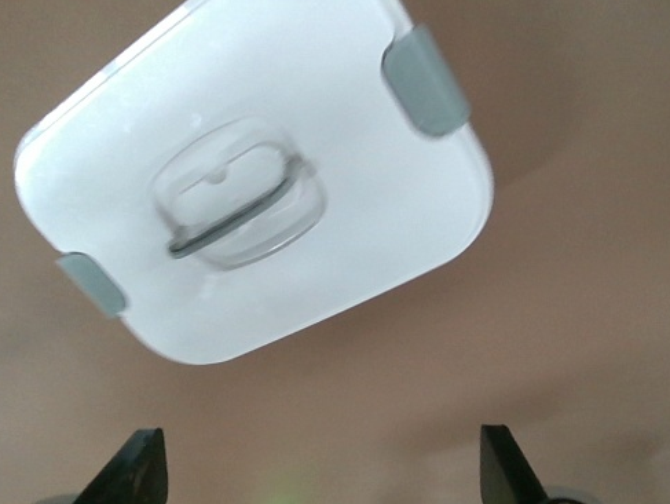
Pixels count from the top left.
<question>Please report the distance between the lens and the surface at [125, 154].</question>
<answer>I'd say 0.388 m.</answer>
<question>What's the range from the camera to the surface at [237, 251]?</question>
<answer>Roughly 0.412 m.</answer>
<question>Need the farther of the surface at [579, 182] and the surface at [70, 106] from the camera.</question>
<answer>I think the surface at [579, 182].</answer>
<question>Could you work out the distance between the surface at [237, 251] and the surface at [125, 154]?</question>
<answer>It's about 0.106 m.</answer>
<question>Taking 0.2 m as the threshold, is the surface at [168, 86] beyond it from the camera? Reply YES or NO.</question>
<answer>YES</answer>
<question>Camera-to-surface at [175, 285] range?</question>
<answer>Approximately 0.437 m.</answer>
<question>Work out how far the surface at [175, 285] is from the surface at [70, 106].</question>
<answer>0.153 m or so.</answer>
